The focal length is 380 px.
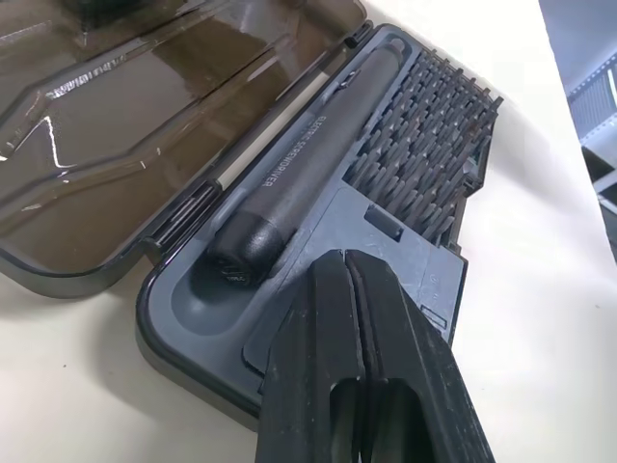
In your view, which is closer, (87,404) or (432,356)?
(432,356)

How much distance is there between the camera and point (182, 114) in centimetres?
13.1

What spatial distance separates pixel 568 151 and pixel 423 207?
198 mm

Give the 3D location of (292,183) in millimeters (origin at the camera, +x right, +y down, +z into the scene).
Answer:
(-5, -14, 112)

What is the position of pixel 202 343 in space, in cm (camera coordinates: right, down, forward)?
(-2.4, 2.6, 8.9)

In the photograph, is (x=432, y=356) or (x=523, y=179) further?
(x=523, y=179)

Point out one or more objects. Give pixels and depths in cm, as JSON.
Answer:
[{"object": "lid", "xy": [146, 107], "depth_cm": 12.7}]

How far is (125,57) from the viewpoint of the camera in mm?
136

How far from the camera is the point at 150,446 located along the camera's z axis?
0.273 ft

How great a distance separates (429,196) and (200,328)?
101 millimetres

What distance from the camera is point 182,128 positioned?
127mm

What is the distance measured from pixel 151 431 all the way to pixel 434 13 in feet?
1.086

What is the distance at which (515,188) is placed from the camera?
0.208 m

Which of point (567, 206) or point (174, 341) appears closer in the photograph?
point (174, 341)

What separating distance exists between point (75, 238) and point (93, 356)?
0.030 metres

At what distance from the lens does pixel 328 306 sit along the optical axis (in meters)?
0.068

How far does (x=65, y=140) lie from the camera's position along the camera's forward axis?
10.8 cm

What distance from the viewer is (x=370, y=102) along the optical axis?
16.1 cm
